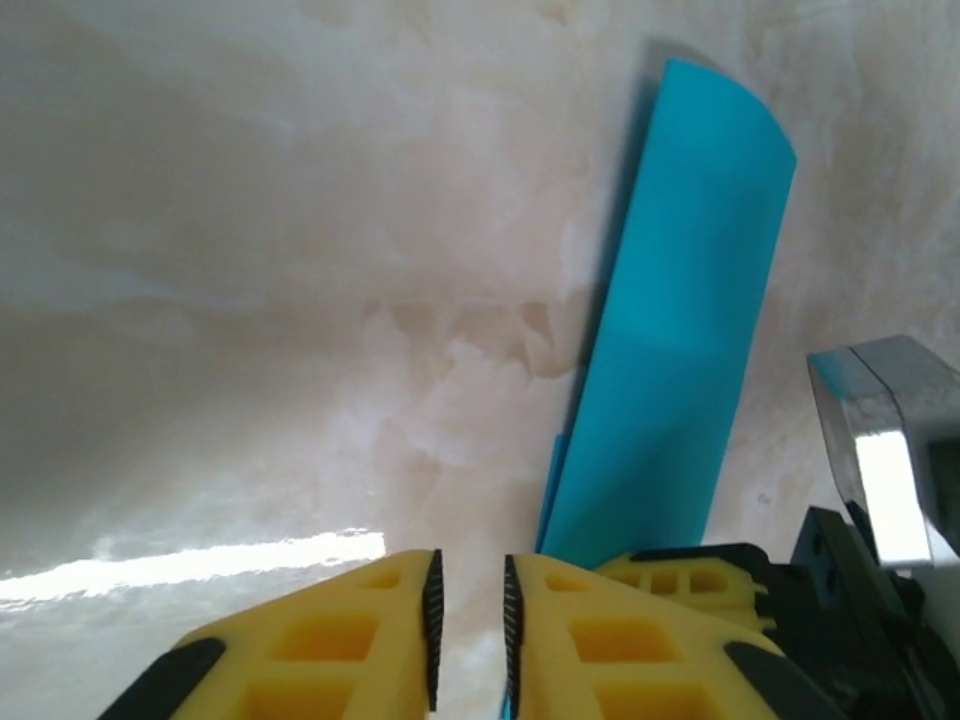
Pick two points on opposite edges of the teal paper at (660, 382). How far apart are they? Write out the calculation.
Real size ≈ 14.5 cm
Endpoints: (614, 555), (741, 88)
Size in pixels = √((741 − 614)² + (555 − 88)²) = 484 px
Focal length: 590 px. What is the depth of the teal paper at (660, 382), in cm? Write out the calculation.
Distance = focal length × real size ÷ size in pixels = 590 × 14.5 ÷ 484 = 17.7 cm
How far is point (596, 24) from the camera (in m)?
0.140
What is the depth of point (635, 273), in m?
0.164
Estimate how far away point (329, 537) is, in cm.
12.9
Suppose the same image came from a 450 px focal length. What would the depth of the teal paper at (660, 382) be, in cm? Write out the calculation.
Distance = focal length × real size ÷ size in pixels = 450 × 14.5 ÷ 484 = 13.5 cm
